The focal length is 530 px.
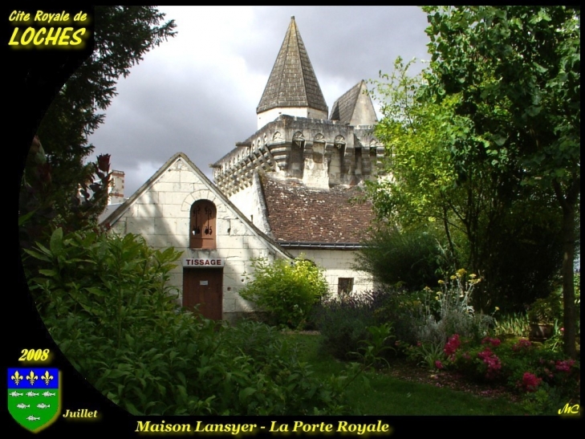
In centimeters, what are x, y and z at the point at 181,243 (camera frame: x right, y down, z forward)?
(-278, 60, 1340)

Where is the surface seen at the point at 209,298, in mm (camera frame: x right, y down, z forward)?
(-2151, 2068, 13908)

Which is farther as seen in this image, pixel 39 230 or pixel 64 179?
pixel 64 179

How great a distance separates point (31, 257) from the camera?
3.69m

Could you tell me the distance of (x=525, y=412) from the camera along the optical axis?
241 inches

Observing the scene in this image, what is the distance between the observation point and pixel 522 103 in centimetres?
614

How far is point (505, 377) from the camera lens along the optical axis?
7177 mm

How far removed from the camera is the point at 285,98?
2355cm

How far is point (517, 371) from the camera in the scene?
6966 mm

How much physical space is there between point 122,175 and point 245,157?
1314 cm

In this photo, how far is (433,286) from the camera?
12607 mm

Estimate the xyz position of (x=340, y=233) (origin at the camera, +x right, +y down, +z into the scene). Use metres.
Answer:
(1.63, 0.49, 18.05)

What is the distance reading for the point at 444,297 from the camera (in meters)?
9.69

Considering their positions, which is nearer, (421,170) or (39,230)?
(39,230)

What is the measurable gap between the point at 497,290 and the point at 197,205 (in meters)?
7.42

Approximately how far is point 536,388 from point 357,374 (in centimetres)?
444

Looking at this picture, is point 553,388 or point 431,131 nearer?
point 553,388

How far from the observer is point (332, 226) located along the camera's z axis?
18.4 metres

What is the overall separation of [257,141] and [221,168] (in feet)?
15.7

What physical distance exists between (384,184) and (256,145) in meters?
10.7

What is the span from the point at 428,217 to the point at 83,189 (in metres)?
8.51

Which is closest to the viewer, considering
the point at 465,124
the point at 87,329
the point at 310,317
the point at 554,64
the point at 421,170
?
the point at 87,329

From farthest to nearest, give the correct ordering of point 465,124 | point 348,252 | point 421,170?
1. point 348,252
2. point 421,170
3. point 465,124
